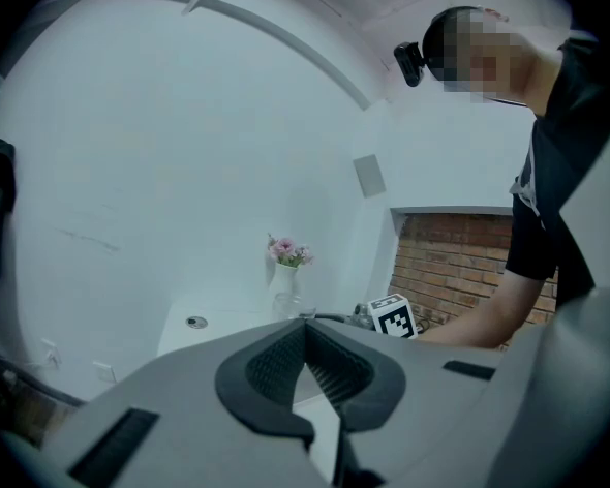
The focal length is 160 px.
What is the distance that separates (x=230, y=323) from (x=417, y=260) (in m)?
0.940

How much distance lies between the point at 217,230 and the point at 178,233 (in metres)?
0.129

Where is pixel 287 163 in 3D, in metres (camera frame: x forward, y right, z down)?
(0.608, -0.071, -0.335)

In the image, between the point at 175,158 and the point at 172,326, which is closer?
the point at 172,326

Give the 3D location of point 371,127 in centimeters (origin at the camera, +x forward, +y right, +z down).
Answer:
(76.0, 39.4, -69.2)

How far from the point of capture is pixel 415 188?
2.306 feet

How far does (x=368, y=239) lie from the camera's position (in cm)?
81.5

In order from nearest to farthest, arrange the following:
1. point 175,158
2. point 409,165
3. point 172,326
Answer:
1. point 172,326
2. point 175,158
3. point 409,165

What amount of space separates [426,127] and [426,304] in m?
1.028

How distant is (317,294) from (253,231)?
442 mm

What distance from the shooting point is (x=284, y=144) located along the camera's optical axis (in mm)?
589

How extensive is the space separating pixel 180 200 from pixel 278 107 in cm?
55.4

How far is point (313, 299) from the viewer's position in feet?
2.466

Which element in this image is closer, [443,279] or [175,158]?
[175,158]

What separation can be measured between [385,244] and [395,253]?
0.430 ft

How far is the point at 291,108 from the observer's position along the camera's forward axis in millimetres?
580

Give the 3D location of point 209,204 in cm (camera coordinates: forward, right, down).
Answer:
(46.5, -31.7, -13.3)

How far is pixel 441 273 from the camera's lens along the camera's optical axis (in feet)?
2.075

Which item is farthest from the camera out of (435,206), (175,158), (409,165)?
(409,165)

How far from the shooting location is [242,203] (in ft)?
1.730

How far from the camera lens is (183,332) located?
12.93 inches

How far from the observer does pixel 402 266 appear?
817mm
